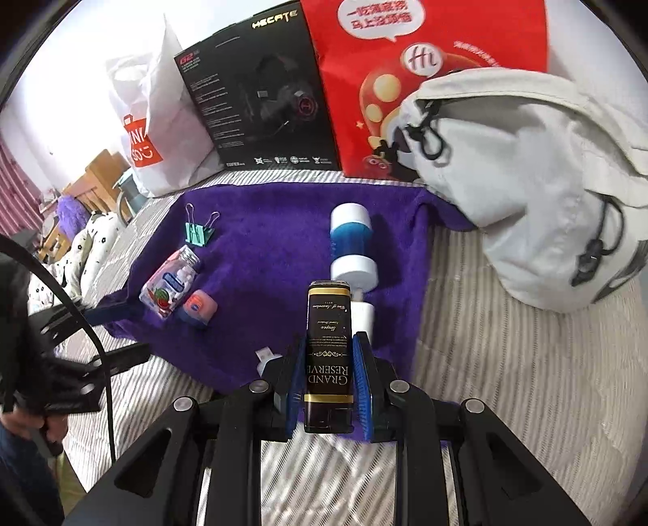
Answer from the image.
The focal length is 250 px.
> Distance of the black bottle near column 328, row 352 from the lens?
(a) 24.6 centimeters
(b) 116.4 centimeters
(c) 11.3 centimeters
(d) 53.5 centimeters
(c) 11.3 centimeters
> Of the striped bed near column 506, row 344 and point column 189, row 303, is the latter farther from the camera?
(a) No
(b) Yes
(b) Yes
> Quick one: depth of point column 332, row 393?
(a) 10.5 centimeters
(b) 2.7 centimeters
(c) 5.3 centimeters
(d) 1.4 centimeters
(a) 10.5 centimeters
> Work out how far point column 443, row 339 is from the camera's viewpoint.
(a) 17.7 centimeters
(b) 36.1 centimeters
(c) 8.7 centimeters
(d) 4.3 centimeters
(a) 17.7 centimeters
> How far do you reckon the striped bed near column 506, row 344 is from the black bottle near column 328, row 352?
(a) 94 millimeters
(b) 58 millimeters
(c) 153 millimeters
(c) 153 millimeters
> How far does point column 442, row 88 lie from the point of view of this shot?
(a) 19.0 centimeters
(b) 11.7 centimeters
(b) 11.7 centimeters
